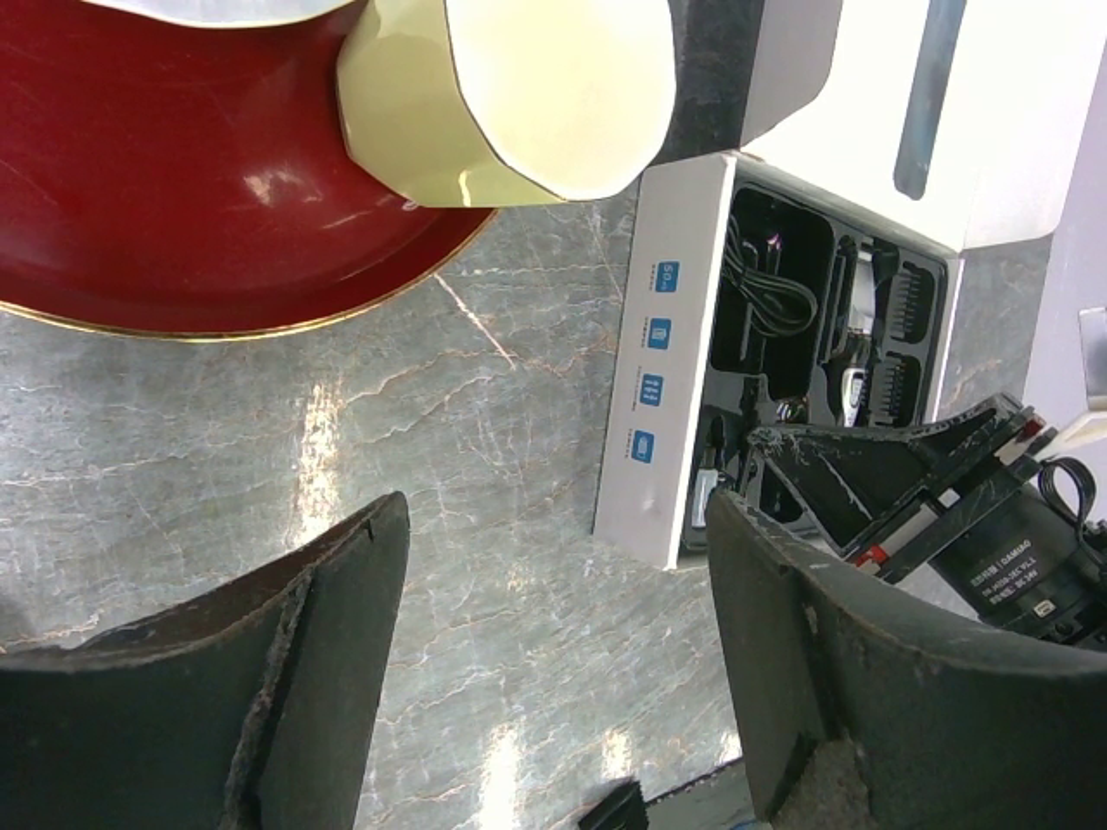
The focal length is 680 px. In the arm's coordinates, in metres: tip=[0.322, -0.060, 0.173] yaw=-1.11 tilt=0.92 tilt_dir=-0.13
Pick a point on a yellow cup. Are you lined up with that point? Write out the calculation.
Yellow cup: pixel (478, 102)
Where the gripper would land if lowered vertically: (321, 413)
Gap right in the picture: about 0.008 m
Gap up in the picture: about 0.094 m
Picture right, in the arm's axes = (cos(yaw), sin(yaw)) = (cos(-1.11), sin(-1.11)) = (0.445, -0.896)
Picture up, in the arm's axes = (-sin(yaw), cos(yaw)) = (0.896, 0.445)
Move = gap right * picture right + gap up * picture up = 0.008 * (0.445, -0.896) + 0.094 * (0.896, 0.445) = (0.088, 0.035) m
Goal = tip + move = (0.322, -0.060) + (0.088, 0.035) = (0.410, -0.025) m
Distance to move = sqrt(0.088^2 + 0.035^2) = 0.095 m
Lined up (within 0.02 m)? 0.095 >= 0.02, so no
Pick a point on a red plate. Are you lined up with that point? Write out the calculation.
Red plate: pixel (185, 197)
Where the gripper would land if lowered vertically: (321, 413)
Gap right in the picture: about -0.045 m
Gap up in the picture: about 0.081 m
Picture right, in the arm's axes = (cos(yaw), sin(yaw)) = (cos(-1.11), sin(-1.11)) = (0.445, -0.896)
Picture up, in the arm's axes = (-sin(yaw), cos(yaw)) = (0.896, 0.445)
Move = gap right * picture right + gap up * picture up = -0.045 * (0.445, -0.896) + 0.081 * (0.896, 0.445) = (0.053, 0.076) m
Goal = tip + move = (0.322, -0.060) + (0.053, 0.076) = (0.375, 0.016) m
Distance to move = sqrt(0.053^2 + 0.076^2) = 0.093 m
Lined up (within 0.02 m)? 0.093 >= 0.02, so no
